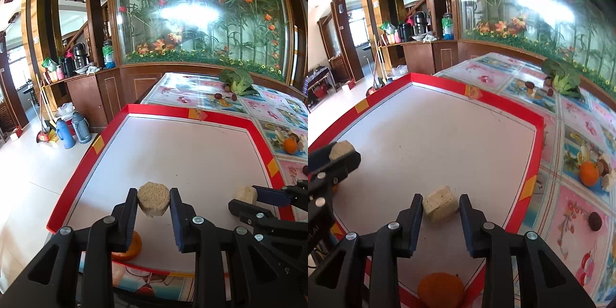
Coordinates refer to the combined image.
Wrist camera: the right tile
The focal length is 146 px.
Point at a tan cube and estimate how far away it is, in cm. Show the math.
Position in the image: (440, 206)
Opposite edges: (425, 214), (456, 196)
Size in the image = √((456 − 425)² + (214 − 196)²) = 36 px
True size ≈ 2.6 cm
Distance from the camera = focal length × true size ÷ size in the image = 146 × 2.6 ÷ 36 = 10.5 cm
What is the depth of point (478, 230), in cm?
7.4
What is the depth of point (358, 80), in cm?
270.5
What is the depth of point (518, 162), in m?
0.157
